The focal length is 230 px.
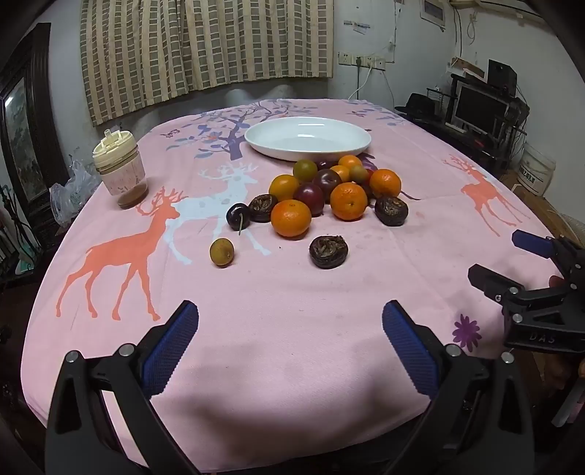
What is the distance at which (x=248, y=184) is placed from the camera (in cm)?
33.1

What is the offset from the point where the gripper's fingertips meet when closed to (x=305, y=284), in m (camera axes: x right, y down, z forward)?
(0.014, 0.005, 0.069)

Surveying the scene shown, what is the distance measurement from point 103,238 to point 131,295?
0.143 m

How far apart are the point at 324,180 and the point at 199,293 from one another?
195 mm

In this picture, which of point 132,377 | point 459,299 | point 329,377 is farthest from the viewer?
point 459,299

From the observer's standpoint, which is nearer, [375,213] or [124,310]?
[124,310]

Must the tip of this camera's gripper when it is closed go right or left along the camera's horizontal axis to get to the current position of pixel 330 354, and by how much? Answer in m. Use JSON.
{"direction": "right", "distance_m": 0.030}

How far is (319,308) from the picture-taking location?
18.0cm

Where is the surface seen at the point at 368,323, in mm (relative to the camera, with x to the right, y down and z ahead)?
(64, 66, 164)

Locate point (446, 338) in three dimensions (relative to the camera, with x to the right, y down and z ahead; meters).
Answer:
(0.126, 0.079, 0.135)

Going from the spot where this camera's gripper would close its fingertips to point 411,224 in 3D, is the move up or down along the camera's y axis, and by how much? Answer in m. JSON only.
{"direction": "up", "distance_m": 0.055}

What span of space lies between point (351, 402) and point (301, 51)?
4.213ft

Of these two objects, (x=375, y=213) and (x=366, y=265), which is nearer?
(x=366, y=265)

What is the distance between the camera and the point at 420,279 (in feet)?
0.618

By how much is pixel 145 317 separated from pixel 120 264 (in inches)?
3.72

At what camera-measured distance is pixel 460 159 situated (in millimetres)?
402

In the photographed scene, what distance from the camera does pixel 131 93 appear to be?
79.8 centimetres

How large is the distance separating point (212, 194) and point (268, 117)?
41.7 cm

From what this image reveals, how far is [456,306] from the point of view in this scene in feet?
0.510

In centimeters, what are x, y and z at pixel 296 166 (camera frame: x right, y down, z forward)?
(1.1, -10.7, 31.2)

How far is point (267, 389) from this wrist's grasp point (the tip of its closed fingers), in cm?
7.1

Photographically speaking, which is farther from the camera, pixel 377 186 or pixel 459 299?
pixel 377 186

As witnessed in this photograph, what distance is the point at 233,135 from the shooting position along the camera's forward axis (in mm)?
505

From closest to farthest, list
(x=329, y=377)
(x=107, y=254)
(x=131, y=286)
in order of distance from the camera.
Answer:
(x=329, y=377)
(x=131, y=286)
(x=107, y=254)

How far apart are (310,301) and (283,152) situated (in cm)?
24.6

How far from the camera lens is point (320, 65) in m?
0.929

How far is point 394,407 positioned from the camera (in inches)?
4.32
